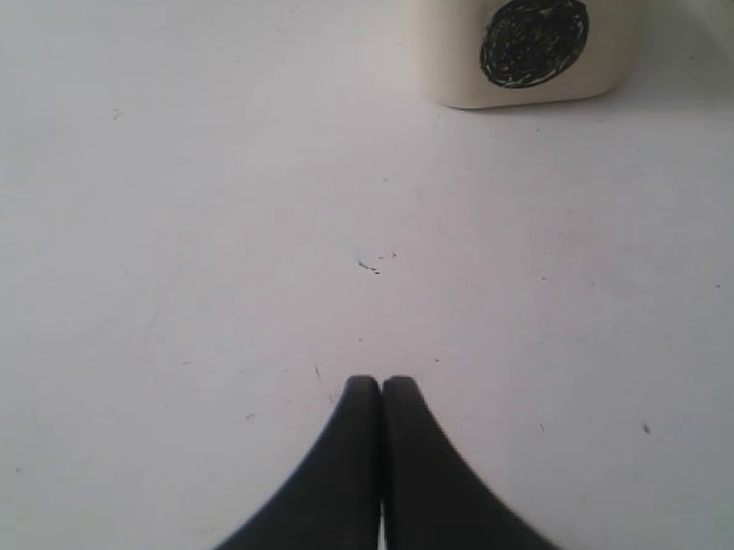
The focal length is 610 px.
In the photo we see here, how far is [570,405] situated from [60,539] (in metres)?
0.202

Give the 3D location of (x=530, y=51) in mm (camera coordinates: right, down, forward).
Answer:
(103, -141, 384)

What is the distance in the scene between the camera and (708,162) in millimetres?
372

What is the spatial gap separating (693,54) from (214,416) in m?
0.443

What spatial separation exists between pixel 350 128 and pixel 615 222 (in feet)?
0.613

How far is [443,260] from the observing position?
323 millimetres

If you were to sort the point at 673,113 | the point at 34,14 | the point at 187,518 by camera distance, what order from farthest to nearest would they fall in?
the point at 34,14
the point at 673,113
the point at 187,518

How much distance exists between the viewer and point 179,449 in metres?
0.251

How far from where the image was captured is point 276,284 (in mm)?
316

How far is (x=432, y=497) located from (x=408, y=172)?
1.050ft

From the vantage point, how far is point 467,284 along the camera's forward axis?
12.17 inches

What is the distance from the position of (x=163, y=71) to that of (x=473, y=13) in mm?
268

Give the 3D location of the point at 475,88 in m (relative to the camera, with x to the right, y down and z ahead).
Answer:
(0.073, -0.124, 0.406)

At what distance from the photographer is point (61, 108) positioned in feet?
1.527

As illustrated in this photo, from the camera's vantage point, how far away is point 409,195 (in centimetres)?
36.5

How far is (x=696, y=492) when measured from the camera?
22.8cm

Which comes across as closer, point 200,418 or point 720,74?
point 200,418

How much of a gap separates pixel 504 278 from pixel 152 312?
177mm

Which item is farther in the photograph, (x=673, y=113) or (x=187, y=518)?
(x=673, y=113)

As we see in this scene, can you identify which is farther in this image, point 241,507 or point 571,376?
point 571,376

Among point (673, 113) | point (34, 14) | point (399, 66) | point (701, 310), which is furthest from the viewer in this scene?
point (34, 14)

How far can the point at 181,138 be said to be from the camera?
426 mm

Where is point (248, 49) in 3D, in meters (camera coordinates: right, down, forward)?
(-0.102, -0.194, 0.524)
